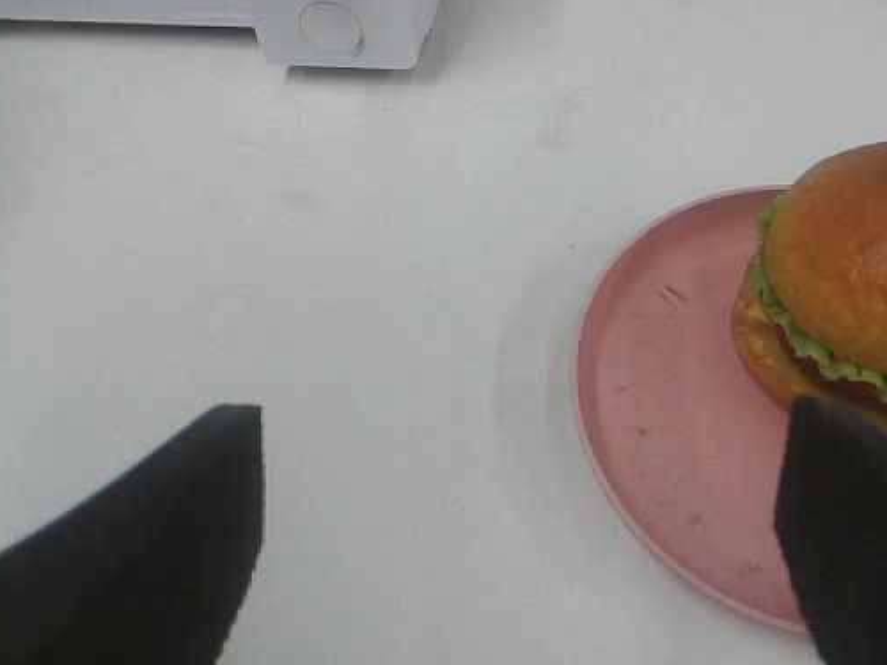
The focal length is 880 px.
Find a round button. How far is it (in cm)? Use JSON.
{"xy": [330, 25], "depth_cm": 50.1}
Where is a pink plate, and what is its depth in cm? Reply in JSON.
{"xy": [682, 433], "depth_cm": 38.4}
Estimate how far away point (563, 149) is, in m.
0.500
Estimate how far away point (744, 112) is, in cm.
51.4
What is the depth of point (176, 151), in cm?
51.2
